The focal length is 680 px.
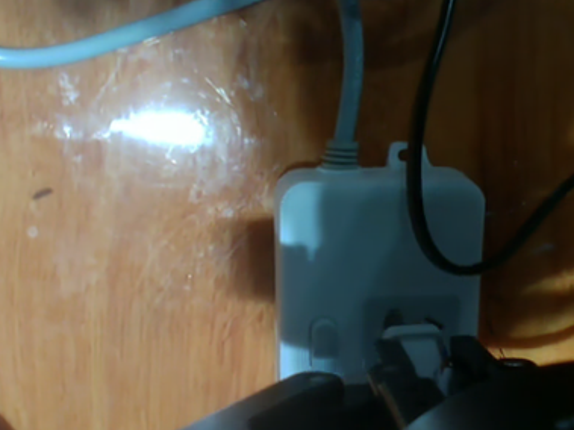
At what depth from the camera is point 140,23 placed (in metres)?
0.235

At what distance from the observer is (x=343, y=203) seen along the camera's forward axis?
229 mm

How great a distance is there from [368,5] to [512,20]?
0.053 m

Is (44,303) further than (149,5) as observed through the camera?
Yes

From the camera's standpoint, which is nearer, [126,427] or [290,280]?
[290,280]

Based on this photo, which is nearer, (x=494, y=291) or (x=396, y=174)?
(x=396, y=174)

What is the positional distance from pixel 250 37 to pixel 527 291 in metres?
0.146

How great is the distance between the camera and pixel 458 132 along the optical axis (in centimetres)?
25.4

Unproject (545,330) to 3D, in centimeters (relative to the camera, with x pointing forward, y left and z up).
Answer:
(27.5, -10.5, -4.7)

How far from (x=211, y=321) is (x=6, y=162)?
0.308 ft

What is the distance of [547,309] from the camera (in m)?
0.273

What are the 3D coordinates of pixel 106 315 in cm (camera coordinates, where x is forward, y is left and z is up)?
(26.2, 6.8, -3.8)

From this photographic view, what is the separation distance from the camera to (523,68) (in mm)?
250

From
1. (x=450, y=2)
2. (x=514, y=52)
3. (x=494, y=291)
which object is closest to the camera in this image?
(x=450, y=2)

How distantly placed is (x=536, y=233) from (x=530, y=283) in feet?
0.067

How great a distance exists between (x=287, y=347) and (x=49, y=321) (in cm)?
9.2

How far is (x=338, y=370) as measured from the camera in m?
0.239

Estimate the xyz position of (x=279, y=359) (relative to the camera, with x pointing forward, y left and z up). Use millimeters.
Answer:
(242, 3, -51)

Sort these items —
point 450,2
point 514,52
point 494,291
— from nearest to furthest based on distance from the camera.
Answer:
point 450,2, point 514,52, point 494,291

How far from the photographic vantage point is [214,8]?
0.759ft

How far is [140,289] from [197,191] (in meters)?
0.044

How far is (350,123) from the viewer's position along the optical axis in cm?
24.4

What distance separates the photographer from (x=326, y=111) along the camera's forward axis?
0.819 ft
